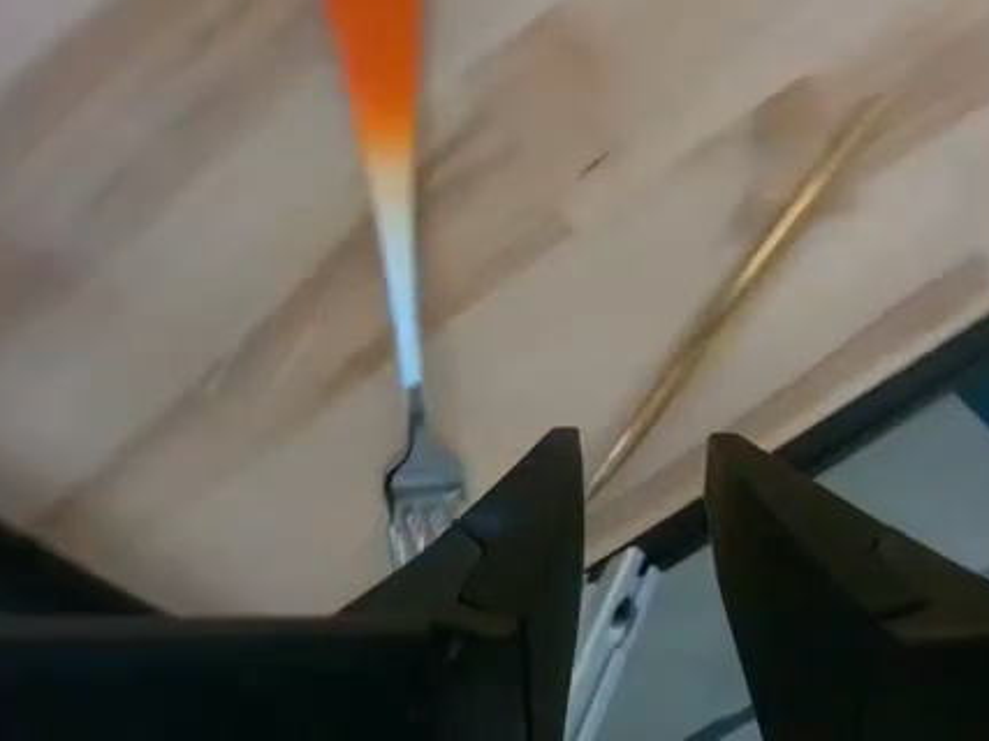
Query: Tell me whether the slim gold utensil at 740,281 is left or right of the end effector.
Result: Right
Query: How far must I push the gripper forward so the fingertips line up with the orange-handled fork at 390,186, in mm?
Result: 62 mm
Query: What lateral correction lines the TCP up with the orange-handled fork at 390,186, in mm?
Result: 50 mm to the left
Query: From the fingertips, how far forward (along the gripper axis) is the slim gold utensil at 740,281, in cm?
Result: 8.8 cm
